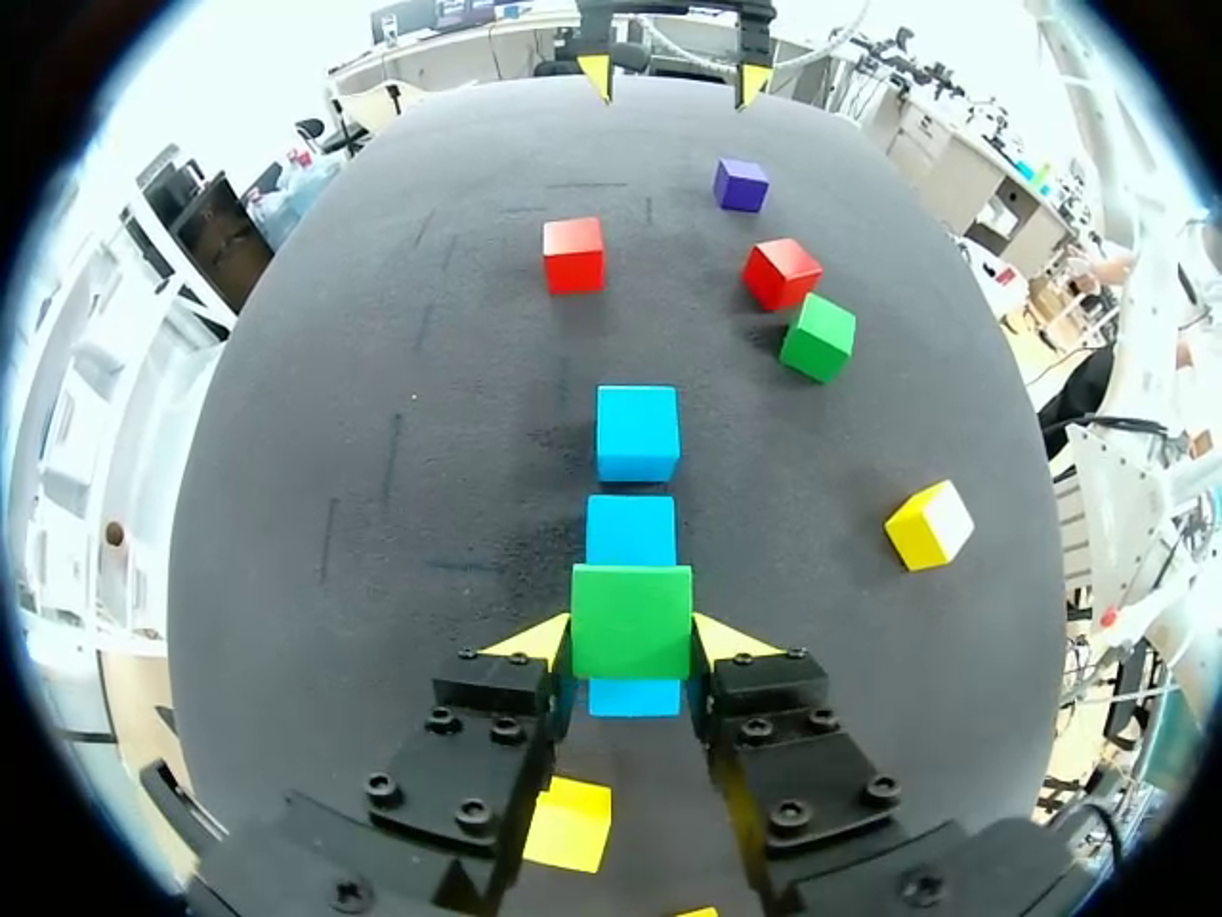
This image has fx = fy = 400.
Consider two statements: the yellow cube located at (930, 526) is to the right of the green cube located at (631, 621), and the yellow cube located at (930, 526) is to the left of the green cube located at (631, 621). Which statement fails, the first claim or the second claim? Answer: the second claim
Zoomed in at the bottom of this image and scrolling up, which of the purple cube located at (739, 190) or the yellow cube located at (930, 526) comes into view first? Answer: the yellow cube
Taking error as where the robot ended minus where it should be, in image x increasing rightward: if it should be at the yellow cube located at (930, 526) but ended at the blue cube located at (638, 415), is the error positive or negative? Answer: negative
